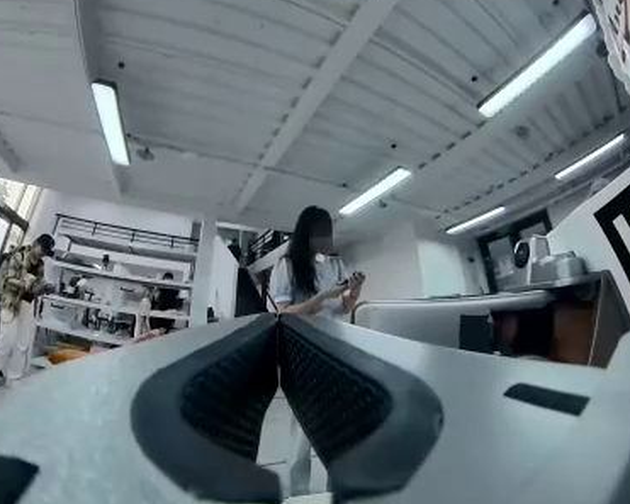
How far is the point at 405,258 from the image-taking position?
16.553 ft

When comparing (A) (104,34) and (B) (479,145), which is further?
(B) (479,145)

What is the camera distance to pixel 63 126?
186.4 cm

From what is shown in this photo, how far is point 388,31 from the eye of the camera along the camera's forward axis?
1.452 metres

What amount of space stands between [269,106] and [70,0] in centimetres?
182.8

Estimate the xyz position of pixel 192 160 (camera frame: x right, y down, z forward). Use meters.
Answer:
(-1.534, -1.118, 2.829)

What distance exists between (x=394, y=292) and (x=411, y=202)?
183.2 cm

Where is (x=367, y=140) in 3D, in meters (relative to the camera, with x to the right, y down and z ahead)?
(0.629, -1.245, 2.718)

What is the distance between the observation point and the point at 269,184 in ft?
11.574

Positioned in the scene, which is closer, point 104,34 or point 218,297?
point 104,34

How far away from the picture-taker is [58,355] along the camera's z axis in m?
1.549

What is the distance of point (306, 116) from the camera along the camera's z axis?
208.4cm

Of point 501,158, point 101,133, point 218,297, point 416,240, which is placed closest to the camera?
point 101,133

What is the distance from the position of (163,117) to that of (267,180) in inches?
65.24

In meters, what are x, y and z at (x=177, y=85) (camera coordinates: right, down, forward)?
(-1.197, -1.432, 1.721)

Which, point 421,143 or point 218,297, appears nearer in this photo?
point 421,143

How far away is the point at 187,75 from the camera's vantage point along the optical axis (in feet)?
5.385

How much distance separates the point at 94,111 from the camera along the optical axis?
5.819 ft

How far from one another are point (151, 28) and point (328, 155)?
7.534 ft

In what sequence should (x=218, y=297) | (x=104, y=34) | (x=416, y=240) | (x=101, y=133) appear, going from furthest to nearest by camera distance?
(x=218, y=297) > (x=416, y=240) > (x=101, y=133) > (x=104, y=34)

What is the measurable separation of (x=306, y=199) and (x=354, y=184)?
818 millimetres

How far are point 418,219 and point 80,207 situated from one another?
9194 mm

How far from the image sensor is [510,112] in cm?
228.5
